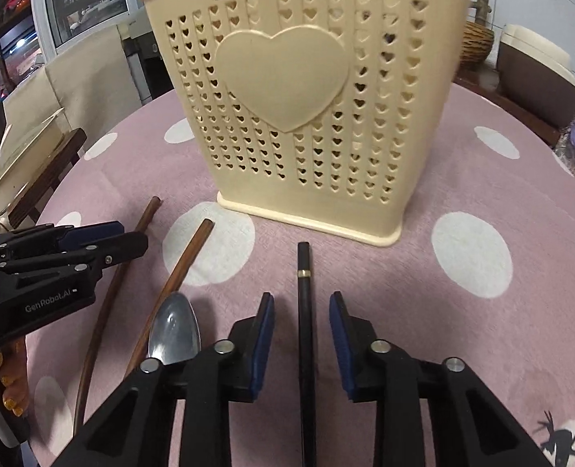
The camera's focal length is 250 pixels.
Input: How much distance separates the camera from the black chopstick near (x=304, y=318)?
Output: 121 millimeters.
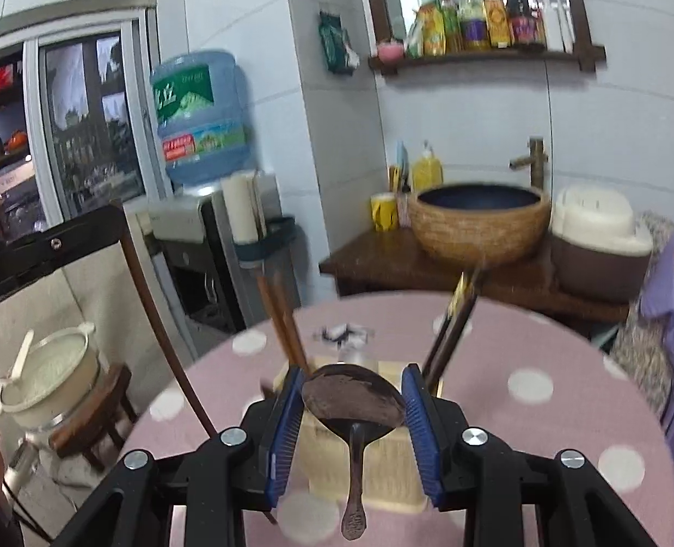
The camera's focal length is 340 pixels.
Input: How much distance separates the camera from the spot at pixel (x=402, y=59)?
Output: 885 millimeters.
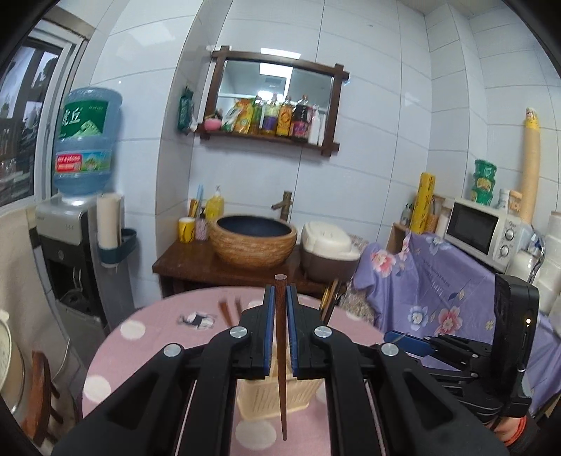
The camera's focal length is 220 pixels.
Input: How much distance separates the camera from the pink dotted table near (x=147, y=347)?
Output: 375 millimeters.
